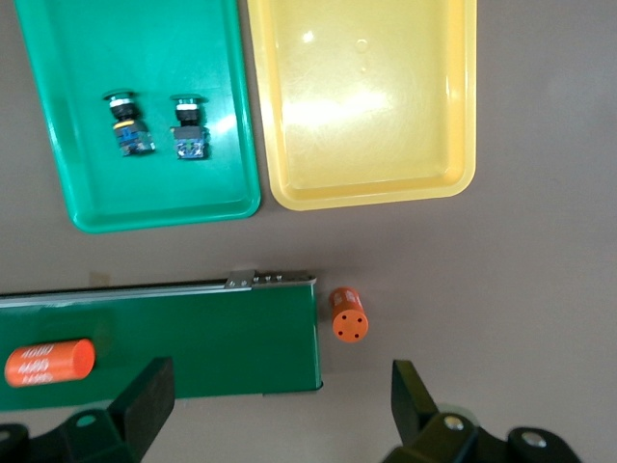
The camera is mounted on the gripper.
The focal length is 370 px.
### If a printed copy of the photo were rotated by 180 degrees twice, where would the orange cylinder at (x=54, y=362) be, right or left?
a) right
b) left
b)

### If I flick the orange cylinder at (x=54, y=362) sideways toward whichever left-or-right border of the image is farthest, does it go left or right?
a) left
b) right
b)

